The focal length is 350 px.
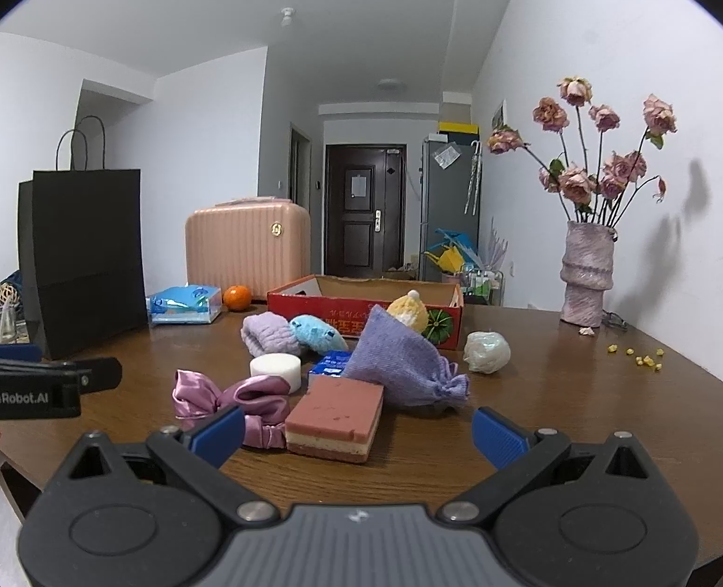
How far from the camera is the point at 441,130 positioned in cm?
321.8

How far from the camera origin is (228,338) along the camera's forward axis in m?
0.571

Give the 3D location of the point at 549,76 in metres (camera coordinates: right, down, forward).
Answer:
(0.864, -1.040, 1.217)

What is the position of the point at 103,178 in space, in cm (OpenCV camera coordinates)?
(-48.3, -23.2, 50.2)

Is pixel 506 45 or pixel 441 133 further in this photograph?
pixel 441 133

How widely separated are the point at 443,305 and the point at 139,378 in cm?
59.9

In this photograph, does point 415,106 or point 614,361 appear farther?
point 415,106

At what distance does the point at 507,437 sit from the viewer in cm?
10.1

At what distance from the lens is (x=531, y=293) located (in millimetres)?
1654

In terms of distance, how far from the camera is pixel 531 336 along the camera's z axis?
0.619 meters

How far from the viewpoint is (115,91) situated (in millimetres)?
2330

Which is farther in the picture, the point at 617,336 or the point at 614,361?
the point at 617,336

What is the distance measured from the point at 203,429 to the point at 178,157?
3.633 metres

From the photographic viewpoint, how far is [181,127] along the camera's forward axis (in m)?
2.874

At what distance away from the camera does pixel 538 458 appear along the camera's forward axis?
0.228ft

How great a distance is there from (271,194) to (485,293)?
224.6 cm

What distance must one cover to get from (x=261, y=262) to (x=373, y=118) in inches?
181.90
